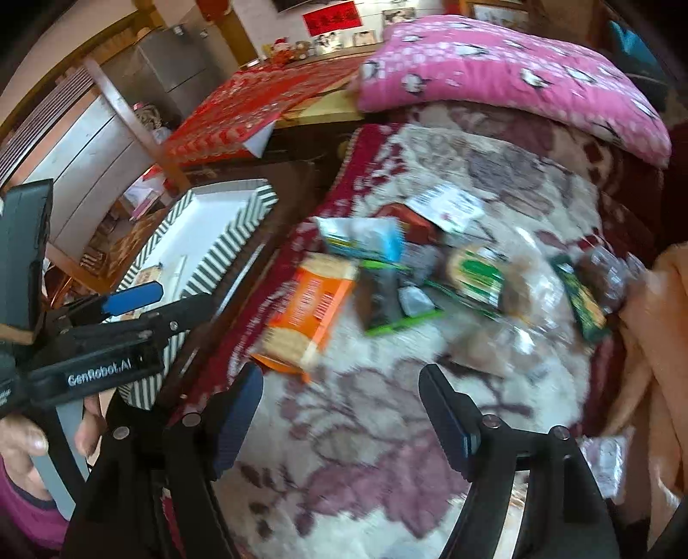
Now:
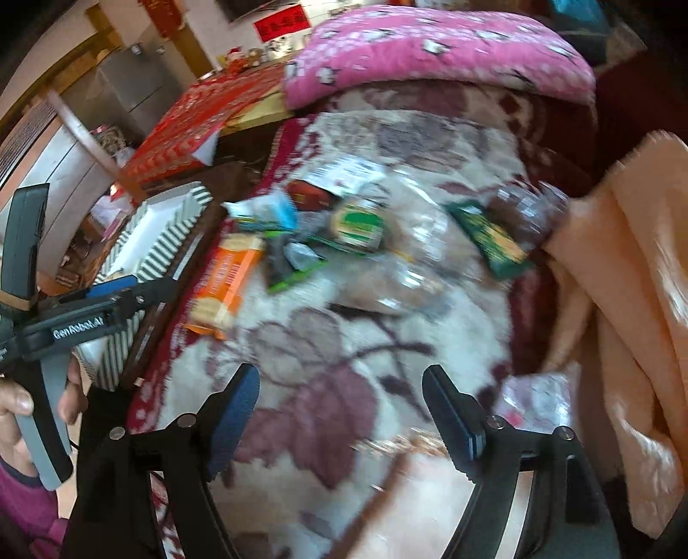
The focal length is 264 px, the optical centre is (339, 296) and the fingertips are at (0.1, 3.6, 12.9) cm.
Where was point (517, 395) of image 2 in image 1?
[587, 454]
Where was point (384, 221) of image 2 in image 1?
[504, 277]
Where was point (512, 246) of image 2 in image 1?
[597, 311]
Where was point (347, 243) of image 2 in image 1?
[469, 297]
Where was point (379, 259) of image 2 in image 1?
[500, 320]
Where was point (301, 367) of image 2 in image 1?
[403, 422]
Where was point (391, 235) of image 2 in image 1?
[515, 296]
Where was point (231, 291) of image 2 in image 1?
[323, 327]
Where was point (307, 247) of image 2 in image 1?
[422, 292]
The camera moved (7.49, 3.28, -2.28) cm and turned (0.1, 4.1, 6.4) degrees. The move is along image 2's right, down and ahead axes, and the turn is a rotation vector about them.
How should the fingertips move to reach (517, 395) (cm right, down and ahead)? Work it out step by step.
In image 1: (587, 454)
Lens distortion: too large to triangulate
Estimated depth ≈ 13.6 cm
Right of the camera ≈ 11.7 cm
Down from the camera ≈ 6.5 cm
Offset = (right, down, depth) − fingertips = (11.7, 6.5, 13.6) − (0.1, 3.6, 12.9) = (11.6, 2.9, 0.7) cm
If I closed now, would that point be between the fingertips? no
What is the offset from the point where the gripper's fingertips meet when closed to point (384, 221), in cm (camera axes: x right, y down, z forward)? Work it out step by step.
In image 1: (504, 277)
Lens distortion: too large to triangulate
Estimated depth ≈ 19.9 cm
Right of the camera ≈ 3.5 cm
Down from the camera ≈ -5.9 cm
Offset = (right, down, depth) − fingertips = (3.5, -5.9, 19.9) − (0.1, 3.6, 12.9) = (3.4, -9.5, 7.0) cm
If I closed now, would that point be between the fingertips? no
